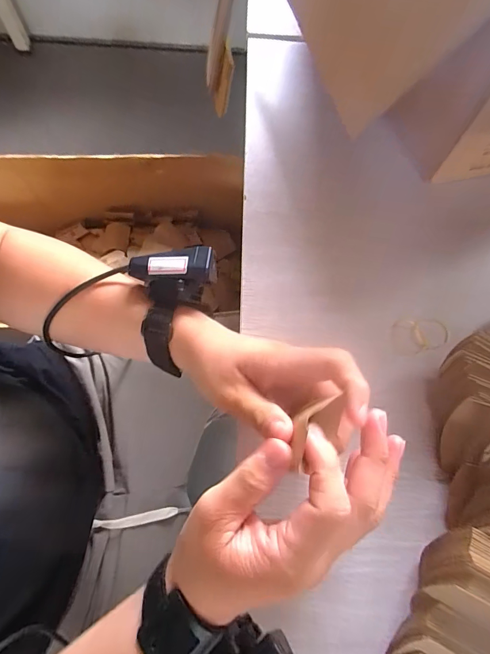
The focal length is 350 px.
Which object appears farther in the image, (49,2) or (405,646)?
(49,2)

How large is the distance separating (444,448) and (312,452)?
0.18 meters

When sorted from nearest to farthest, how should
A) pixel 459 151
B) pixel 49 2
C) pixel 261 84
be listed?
1. pixel 459 151
2. pixel 261 84
3. pixel 49 2

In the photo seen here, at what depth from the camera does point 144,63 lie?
1.65 meters

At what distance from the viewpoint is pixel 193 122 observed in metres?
1.79

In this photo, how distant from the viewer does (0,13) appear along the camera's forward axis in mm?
1388

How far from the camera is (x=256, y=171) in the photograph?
0.41 meters

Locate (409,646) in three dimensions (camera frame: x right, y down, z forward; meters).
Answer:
(0.108, 0.209, 0.232)

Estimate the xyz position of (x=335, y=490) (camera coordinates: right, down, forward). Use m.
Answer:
(0.045, 0.083, 0.179)

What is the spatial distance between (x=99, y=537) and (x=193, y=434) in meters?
0.17

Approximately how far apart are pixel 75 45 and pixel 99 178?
1.30 m

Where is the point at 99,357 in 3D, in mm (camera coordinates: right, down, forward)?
(-203, 43, 492)

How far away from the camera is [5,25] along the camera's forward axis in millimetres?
1419

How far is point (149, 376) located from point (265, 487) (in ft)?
1.15

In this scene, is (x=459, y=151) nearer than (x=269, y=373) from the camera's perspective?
No

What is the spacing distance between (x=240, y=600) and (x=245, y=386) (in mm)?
119

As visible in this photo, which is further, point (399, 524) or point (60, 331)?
point (60, 331)

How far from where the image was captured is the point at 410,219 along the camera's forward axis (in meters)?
0.39

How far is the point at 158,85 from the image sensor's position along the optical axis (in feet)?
5.61

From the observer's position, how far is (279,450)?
199 mm

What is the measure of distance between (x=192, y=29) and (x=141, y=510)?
6.145 feet

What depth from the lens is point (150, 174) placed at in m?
0.80

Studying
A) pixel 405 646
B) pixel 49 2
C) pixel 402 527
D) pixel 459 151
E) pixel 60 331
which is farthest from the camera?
pixel 49 2
